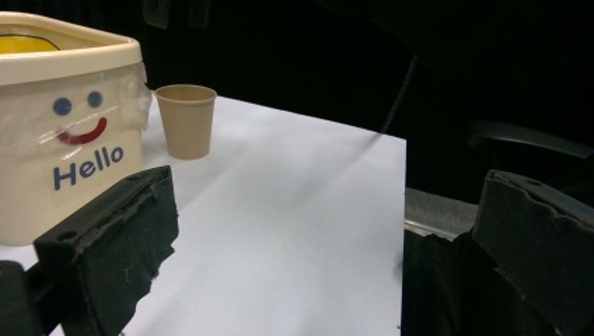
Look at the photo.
How far do you reckon the spot at pixel column 191, row 279 is from the spot at pixel column 453, row 317 (mm)?
225
Okay, the spot at pixel column 498, row 196 versus the spot at pixel column 125, row 53: which one's closer to the camera?
spot at pixel column 498, row 196
how far away is the spot at pixel column 191, row 279 from the camera in this shot
Report lengths in mm.
235
Need depth of the spot at pixel column 376, row 301 from the camera. Report lengths in mm.
239
Does the spot at pixel column 453, row 317 lie beyond 540 mm of the camera?
no
Camera-to-spot at pixel column 39, row 170 range (mm)?
227
Can you tell how far the spot at pixel column 360, row 314 is from the camera (mm)?
227
In the actual world, the spot at pixel column 39, row 170 is how far from the spot at pixel column 376, row 301 (mm)?
277
